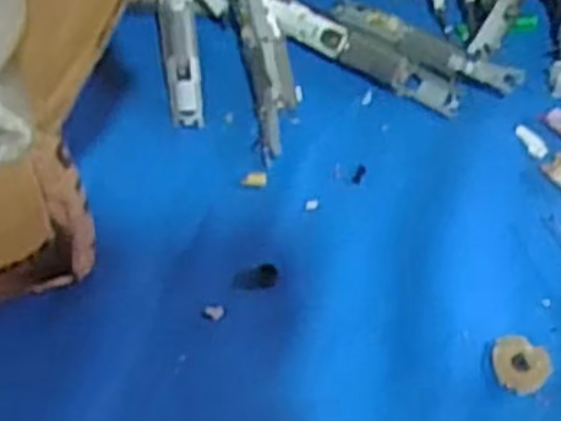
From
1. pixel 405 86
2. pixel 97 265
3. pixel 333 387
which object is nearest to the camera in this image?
pixel 333 387

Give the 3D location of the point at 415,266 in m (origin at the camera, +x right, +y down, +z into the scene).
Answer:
(0.060, 0.025, 0.400)

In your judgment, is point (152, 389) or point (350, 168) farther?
point (350, 168)

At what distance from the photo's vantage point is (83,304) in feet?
1.31

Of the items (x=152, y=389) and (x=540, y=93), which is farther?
(x=540, y=93)

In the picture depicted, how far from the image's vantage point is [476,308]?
0.38 m

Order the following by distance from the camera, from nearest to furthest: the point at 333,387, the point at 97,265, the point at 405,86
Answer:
the point at 333,387, the point at 97,265, the point at 405,86

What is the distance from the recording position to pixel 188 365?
0.38 metres

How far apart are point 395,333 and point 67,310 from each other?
5.56 inches

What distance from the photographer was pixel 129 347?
1.262 feet

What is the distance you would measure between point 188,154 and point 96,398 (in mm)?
128

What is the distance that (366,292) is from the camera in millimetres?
395

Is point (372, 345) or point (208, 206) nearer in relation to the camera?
point (372, 345)

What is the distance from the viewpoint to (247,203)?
1.395 feet

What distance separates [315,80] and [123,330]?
161mm

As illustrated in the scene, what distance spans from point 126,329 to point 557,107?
0.23 metres

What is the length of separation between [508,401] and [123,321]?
166 millimetres

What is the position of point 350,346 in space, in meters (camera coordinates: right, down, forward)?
(0.030, 0.058, 0.380)

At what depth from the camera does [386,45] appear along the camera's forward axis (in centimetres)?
45.7

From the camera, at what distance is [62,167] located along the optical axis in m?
0.34

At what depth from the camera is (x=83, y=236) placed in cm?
38.5

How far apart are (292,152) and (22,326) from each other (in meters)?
0.15

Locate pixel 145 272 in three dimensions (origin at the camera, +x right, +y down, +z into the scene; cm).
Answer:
(-5.9, 2.8, 40.5)
